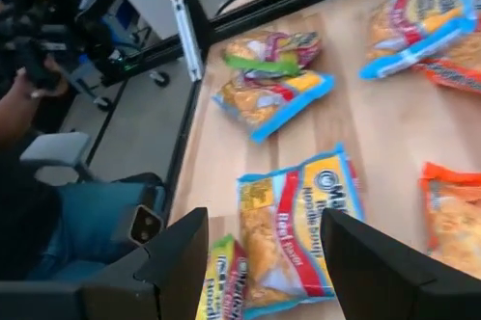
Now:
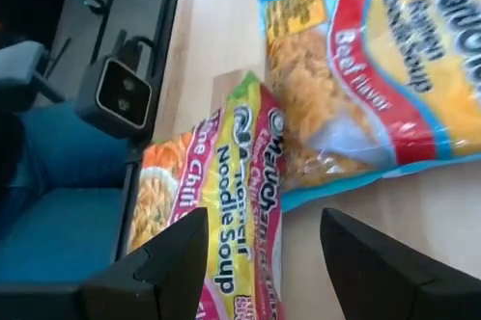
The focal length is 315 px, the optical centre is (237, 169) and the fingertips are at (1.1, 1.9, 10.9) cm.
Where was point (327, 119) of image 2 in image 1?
[269, 267]
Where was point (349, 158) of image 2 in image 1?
[280, 291]
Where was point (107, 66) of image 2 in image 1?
[137, 211]
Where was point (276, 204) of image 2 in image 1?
[240, 317]
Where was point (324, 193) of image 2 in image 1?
[268, 311]
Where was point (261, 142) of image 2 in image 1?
[232, 278]
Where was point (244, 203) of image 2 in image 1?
[220, 316]
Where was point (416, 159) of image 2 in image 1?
[315, 295]
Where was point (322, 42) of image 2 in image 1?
[270, 217]
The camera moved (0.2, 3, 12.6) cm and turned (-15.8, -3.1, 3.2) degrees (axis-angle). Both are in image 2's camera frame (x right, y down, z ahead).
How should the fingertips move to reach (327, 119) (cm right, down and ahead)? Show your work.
Same point in image 1: (269, 267)
Lens distortion: small
Without the rotation = (269, 267) rotated by (15.8, 3.1, -3.2) degrees = (287, 175)
Shift in y = 175 - 119 = 56 px
Pixels from centre = 175 - 169 = 6 px
Depth = (focal length · move down - pixels from centre · move ahead) / shift = (315 · 3 - 6 · 12.6) / 56 = (945 - 75.6) / 56 = 869.4 / 56 = 15.5 cm
Right of the camera = (x - centre x) · depth / focal length = (327 - 237) · 15.5 / 315 = 4.4 cm
Down from the camera = (y - centre y) · depth / focal length = (119 - 169) · 15.5 / 315 = -2.5 cm
From the fingertips = (right, down, depth) - fingertips = (4.4, -2.5, 15.5) - (1.1, 1.9, 10.9) = (3.3, -4.4, 4.6) cm
Would closing now pinch that exact spot? no
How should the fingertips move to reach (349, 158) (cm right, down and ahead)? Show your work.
Same point in image 1: (280, 291)
Lens distortion: small
Without the rotation = (280, 291) rotated by (15.8, 3.1, -3.2) degrees = (298, 196)
Shift in x = 298 - 349 = -51 px
Pixels from centre = 298 - 237 = 61 px
Depth = (focal length · move right - pixels from centre · move ahead) / shift = (315 · 0.2 - 61 · 12.6) / (-51) = (63 - 768.6) / (-51) = -705.6 / (-51) = 13.8 cm
Right of the camera = (x - centre x) · depth / focal length = (349 - 237) · 13.8 / 315 = 4.9 cm
Down from the camera = (y - centre y) · depth / focal length = (158 - 169) · 13.8 / 315 = -0.5 cm
From the fingertips = (right, down, depth) - fingertips = (4.9, -0.5, 13.8) - (1.1, 1.9, 10.9) = (3.8, -2.4, 2.9) cm
Would closing now pinch that exact spot? no
